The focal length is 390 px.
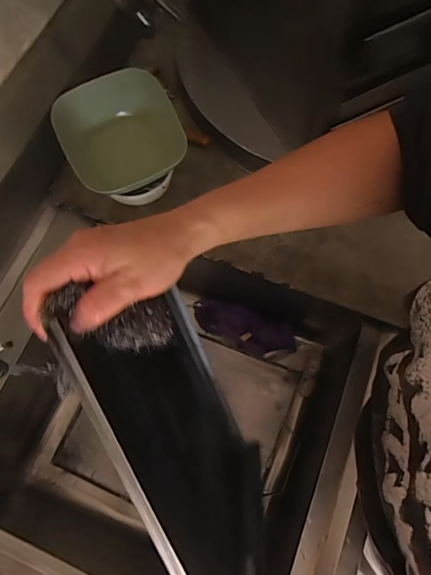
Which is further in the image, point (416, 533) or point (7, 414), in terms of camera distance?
point (7, 414)

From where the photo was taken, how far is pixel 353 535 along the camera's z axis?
0.44 m

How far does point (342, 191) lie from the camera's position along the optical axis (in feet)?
1.03

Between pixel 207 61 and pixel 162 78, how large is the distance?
0.10m

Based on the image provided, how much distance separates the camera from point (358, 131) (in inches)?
12.41

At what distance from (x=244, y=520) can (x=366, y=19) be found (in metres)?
0.56

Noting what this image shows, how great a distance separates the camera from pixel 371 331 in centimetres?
54.2

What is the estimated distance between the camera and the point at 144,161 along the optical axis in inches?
21.76

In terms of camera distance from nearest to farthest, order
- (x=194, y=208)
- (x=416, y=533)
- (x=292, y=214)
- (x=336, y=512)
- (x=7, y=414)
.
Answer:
(x=416, y=533)
(x=194, y=208)
(x=292, y=214)
(x=336, y=512)
(x=7, y=414)

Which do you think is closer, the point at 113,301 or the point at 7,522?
the point at 113,301

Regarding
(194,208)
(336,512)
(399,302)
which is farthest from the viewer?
(399,302)

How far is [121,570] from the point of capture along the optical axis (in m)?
0.47

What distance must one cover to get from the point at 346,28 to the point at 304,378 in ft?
1.69

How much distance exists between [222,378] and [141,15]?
54.7cm

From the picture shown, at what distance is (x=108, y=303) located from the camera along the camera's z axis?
0.822 feet

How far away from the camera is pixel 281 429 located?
663mm

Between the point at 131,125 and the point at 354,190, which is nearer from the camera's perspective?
the point at 354,190

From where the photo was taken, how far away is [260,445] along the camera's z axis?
2.147 feet

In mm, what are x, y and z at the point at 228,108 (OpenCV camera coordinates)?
(21, -282, 619)

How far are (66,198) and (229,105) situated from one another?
289 mm

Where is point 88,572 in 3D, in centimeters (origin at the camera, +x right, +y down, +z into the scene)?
(-14.3, 32.0, 44.2)

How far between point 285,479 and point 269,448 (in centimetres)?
5.2

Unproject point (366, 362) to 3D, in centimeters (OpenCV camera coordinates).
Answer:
(20.7, 10.3, 53.9)
